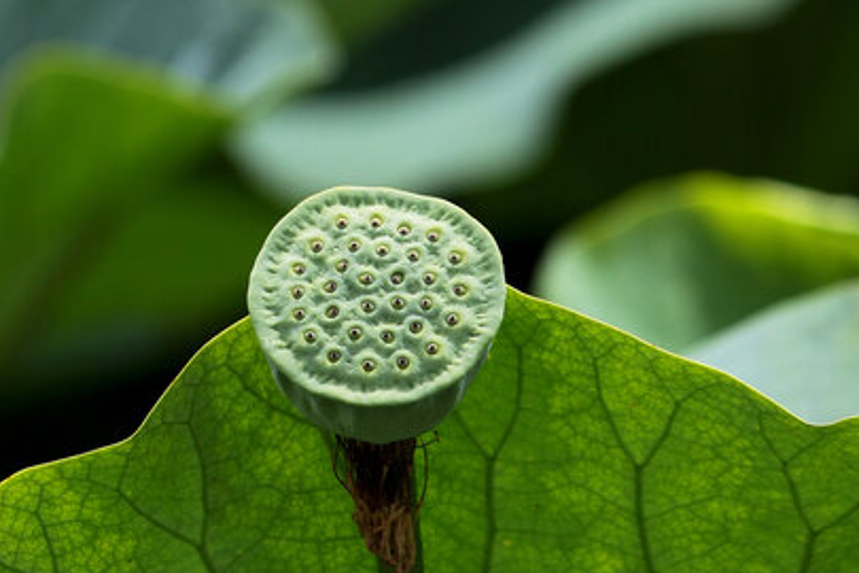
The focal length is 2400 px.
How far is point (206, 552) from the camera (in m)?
1.014
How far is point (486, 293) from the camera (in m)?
0.882
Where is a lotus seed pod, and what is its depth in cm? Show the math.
Position in the image: (376, 308)
Edge pixels: (329, 429), (421, 196)
Apparent size = sqrt((421 - 329)^2 + (429 - 196)^2) = 251 px
True size ≈ 9.2 cm
Depth = focal length * true size / apparent size = 2400 * 9.2 / 251 = 88.0 cm
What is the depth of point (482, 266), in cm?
88.9
